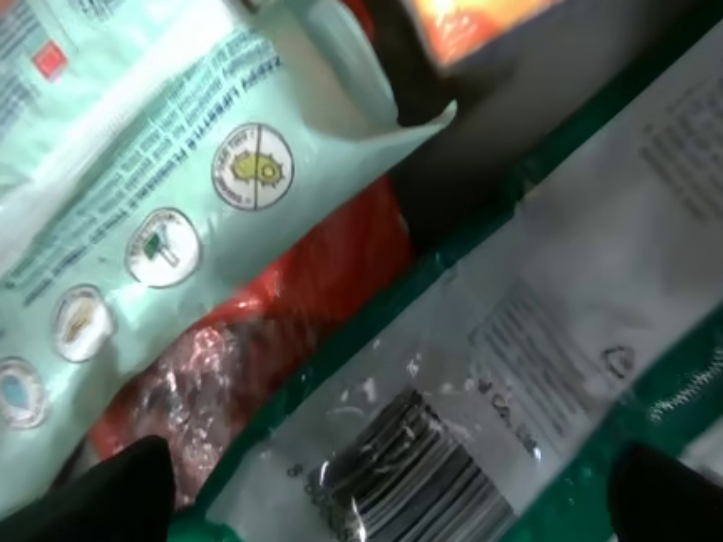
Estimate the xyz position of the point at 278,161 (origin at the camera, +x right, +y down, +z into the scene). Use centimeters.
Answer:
(-1.3, -1.7, 8.6)

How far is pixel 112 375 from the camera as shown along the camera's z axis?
0.099 meters

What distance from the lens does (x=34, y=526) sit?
2.54 inches

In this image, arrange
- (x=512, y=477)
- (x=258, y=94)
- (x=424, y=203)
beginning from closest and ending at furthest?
(x=258, y=94), (x=512, y=477), (x=424, y=203)

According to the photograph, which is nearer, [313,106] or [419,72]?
[313,106]

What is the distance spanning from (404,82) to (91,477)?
9.2 cm

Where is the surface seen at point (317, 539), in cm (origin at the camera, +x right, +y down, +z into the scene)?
(-0.8, 4.9, 9.9)

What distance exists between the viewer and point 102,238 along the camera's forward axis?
0.304 ft

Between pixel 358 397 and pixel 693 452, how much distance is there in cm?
7.6

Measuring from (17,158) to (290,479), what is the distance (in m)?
0.075

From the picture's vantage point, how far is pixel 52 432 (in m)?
0.099

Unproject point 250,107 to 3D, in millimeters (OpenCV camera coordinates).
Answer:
(-17, -25, 86)

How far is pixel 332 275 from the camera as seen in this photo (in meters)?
0.111

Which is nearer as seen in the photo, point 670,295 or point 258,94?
point 258,94

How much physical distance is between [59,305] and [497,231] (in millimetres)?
86

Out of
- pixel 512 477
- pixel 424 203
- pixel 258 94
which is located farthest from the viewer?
pixel 424 203

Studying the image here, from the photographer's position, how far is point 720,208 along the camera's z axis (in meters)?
0.117

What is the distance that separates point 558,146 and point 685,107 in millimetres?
29

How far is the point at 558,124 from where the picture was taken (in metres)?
0.126

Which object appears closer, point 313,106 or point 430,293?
point 313,106

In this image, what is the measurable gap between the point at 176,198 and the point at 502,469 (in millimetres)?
80

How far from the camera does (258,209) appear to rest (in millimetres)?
87

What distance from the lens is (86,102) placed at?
0.094 m
